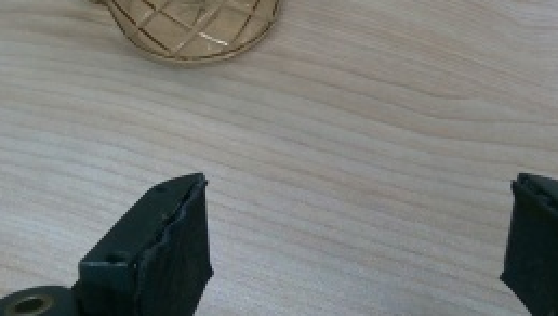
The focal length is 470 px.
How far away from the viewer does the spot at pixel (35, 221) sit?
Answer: 0.155 meters
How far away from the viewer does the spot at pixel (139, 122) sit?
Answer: 0.175 meters
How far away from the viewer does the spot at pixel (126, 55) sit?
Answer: 0.194 meters
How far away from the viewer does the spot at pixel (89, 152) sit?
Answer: 0.169 meters
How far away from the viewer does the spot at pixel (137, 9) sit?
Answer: 0.172 meters
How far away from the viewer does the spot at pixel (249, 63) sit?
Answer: 0.187 meters
